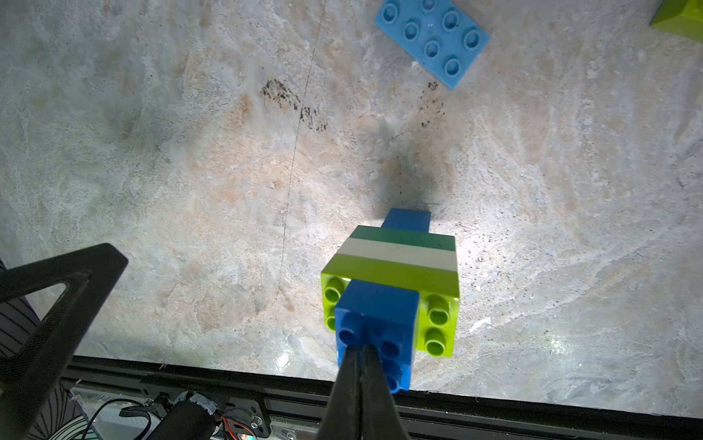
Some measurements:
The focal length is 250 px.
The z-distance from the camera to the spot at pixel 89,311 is 0.123 m.
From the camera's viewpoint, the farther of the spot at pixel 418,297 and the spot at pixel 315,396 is the spot at pixel 315,396.
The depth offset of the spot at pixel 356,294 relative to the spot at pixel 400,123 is -0.077 m.
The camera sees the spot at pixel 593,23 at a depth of 0.140 m.
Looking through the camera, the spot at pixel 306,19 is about 0.169 m away.
